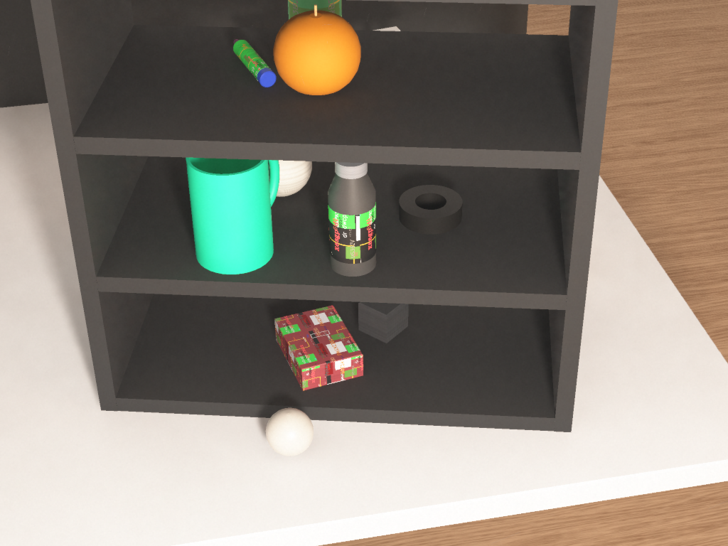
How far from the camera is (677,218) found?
2.803 m

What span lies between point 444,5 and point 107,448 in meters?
0.948

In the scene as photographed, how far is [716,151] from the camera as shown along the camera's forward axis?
303.6 centimetres

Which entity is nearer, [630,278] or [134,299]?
[134,299]

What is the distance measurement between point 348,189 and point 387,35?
21.5cm

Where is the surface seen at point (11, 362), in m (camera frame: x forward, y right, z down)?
(1.412, -0.387, 0.098)

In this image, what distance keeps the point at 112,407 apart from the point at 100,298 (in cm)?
13.8

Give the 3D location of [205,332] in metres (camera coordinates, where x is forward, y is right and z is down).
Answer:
(1.423, -0.175, 0.066)

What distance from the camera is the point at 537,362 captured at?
137.4 centimetres

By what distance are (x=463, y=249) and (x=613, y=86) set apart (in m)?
2.158

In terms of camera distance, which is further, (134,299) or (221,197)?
(134,299)

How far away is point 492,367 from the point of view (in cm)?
136.7

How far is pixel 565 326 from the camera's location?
4.044 feet

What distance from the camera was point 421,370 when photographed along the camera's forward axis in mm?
1364

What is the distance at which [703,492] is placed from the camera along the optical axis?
6.978ft

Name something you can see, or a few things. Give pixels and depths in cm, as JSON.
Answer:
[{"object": "box", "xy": [318, 348], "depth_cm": 135.1}, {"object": "block", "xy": [382, 319], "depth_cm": 138.6}]

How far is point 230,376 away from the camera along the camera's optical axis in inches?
53.56

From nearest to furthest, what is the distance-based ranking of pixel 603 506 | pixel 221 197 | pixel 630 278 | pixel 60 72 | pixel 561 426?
pixel 60 72
pixel 221 197
pixel 561 426
pixel 630 278
pixel 603 506
